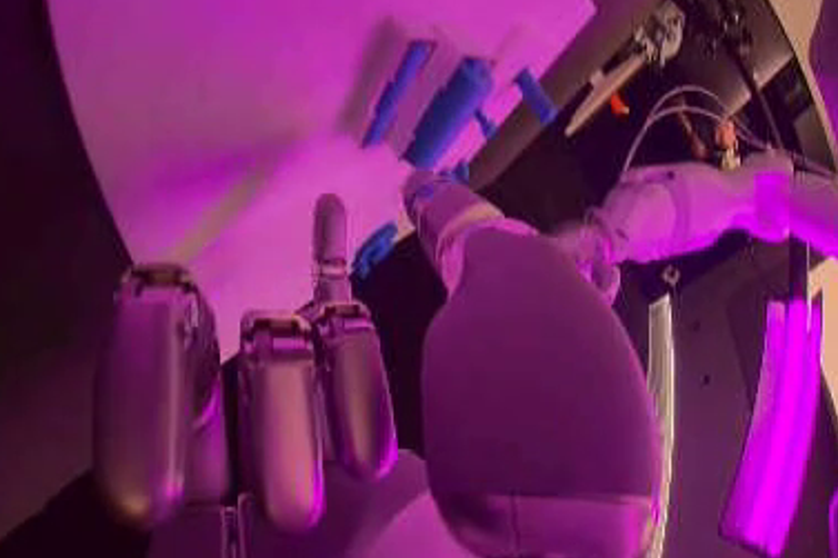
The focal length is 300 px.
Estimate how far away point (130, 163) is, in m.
0.070
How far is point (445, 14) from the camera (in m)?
0.118
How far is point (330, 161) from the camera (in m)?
0.159
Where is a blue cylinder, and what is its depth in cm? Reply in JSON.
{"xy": [447, 114], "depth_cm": 14.5}
